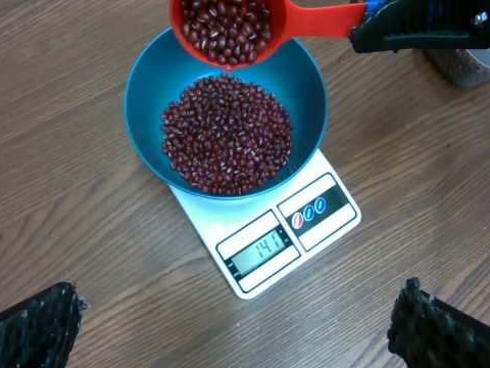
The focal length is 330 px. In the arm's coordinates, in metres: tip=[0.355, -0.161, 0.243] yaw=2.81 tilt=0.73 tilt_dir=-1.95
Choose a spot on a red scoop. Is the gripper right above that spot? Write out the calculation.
Red scoop: at (296, 20)
Spot straight below the gripper: (229, 285)
Offset right in the picture: about 0.031 m
Offset up in the picture: about 0.140 m
Picture right, in the arm's axes = (cos(yaw), sin(yaw)) = (cos(2.81), sin(2.81)) = (-0.946, 0.326)
Picture up, in the arm's axes = (-sin(yaw), cos(yaw)) = (-0.326, -0.946)
Move = offset right * picture right + offset up * picture up = 0.031 * (-0.946, 0.326) + 0.140 * (-0.326, -0.946) = (-0.075, -0.122) m
Goal = tip + move = (0.355, -0.161) + (-0.075, -0.122) = (0.280, -0.283) m
Distance to move = sqrt((-0.075)^2 + (-0.122)^2) = 0.143 m
Lined up (within 0.02 m)? 0.143 >= 0.02, so no
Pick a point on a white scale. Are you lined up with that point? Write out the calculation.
White scale: at (264, 231)
Spot straight below the gripper: (229, 285)
Offset right in the picture: about 0.034 m
Offset up in the picture: about 0.052 m
Picture right, in the arm's axes = (cos(yaw), sin(yaw)) = (cos(2.81), sin(2.81)) = (-0.946, 0.326)
Picture up, in the arm's axes = (-sin(yaw), cos(yaw)) = (-0.326, -0.946)
Move = offset right * picture right + offset up * picture up = 0.034 * (-0.946, 0.326) + 0.052 * (-0.326, -0.946) = (-0.049, -0.038) m
Goal = tip + move = (0.355, -0.161) + (-0.049, -0.038) = (0.306, -0.199) m
Distance to move = sqrt((-0.049)^2 + (-0.038)^2) = 0.062 m
Lined up (within 0.02 m)? 0.062 >= 0.02, so no
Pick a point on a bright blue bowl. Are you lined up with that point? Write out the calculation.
Bright blue bowl: at (166, 71)
Spot straight below the gripper: (229, 285)
Offset right in the picture: about -0.063 m
Offset up in the picture: about 0.193 m
Picture right, in the arm's axes = (cos(yaw), sin(yaw)) = (cos(2.81), sin(2.81)) = (-0.946, 0.326)
Picture up, in the arm's axes = (-sin(yaw), cos(yaw)) = (-0.326, -0.946)
Move = offset right * picture right + offset up * picture up = -0.063 * (-0.946, 0.326) + 0.193 * (-0.326, -0.946) = (-0.003, -0.203) m
Goal = tip + move = (0.355, -0.161) + (-0.003, -0.203) = (0.352, -0.364) m
Distance to move = sqrt((-0.003)^2 + (-0.203)^2) = 0.203 m
Lined up (within 0.02 m)? 0.203 >= 0.02, so no
